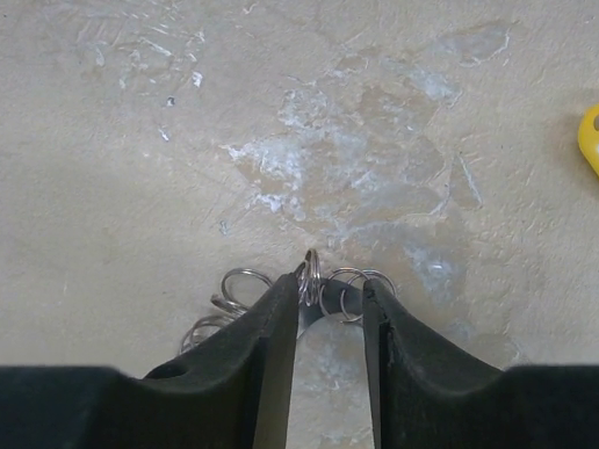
| range to the point at column 156, row 246 | 7.6 in. |
| depth reading for the point at column 193, row 173 | 7.4 in. |
| the point at column 23, row 69 range from camera | 7.6 in. |
| the point at column 457, row 296 camera depth | 7.1 in. |
